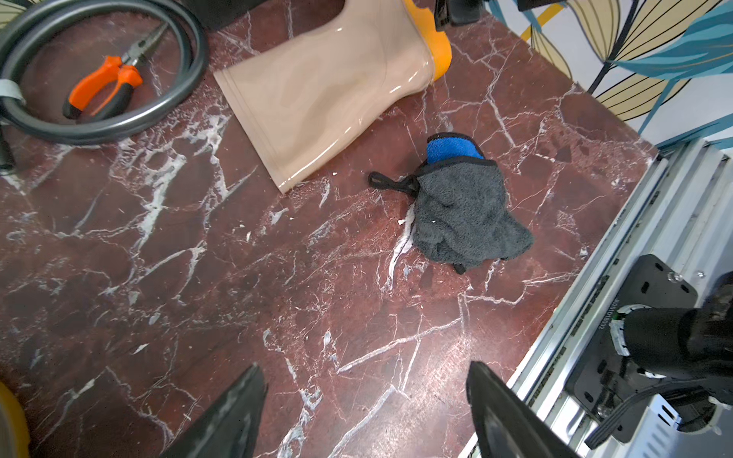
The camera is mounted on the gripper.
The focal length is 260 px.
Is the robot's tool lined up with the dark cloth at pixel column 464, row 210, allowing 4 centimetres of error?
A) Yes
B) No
B
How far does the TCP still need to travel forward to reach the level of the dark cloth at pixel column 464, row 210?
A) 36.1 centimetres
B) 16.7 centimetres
B
